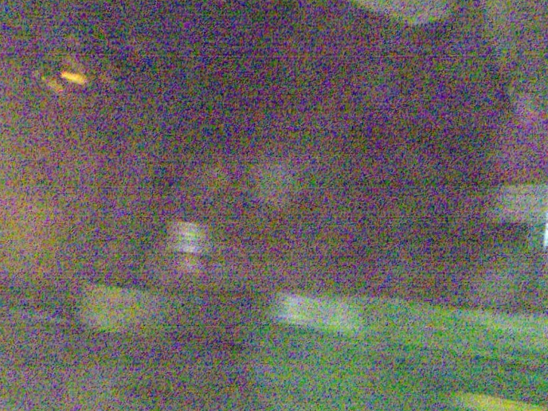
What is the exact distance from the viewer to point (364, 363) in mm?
5288

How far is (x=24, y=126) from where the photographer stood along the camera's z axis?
23.2 metres

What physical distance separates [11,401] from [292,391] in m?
3.94

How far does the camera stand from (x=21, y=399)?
328 inches

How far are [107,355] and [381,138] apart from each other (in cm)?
2233

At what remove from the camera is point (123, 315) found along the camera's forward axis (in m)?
16.2

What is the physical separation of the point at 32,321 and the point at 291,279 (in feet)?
49.3

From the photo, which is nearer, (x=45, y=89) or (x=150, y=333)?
(x=150, y=333)

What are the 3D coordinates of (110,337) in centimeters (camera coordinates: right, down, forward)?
(-339, 264, 1624)

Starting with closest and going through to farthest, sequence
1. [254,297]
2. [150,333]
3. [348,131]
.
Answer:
1. [150,333]
2. [254,297]
3. [348,131]

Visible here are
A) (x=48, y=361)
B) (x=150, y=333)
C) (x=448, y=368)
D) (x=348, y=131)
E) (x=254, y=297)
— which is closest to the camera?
(x=448, y=368)

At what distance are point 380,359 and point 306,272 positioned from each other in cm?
2649

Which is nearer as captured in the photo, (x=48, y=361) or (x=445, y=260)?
(x=48, y=361)

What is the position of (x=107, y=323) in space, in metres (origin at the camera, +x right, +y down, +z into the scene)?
(-3.48, 2.39, 16.34)

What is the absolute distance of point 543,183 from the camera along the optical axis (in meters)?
6.40

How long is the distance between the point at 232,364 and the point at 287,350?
818 cm

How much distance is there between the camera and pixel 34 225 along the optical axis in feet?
85.8

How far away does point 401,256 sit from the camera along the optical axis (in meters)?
34.0

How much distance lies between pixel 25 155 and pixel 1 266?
317cm

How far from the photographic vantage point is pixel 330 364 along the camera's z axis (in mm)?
5358

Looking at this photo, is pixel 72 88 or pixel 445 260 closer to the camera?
pixel 72 88

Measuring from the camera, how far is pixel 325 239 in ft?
105

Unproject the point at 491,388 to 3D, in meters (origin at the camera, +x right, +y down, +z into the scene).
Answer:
(1.37, 1.11, 4.83)
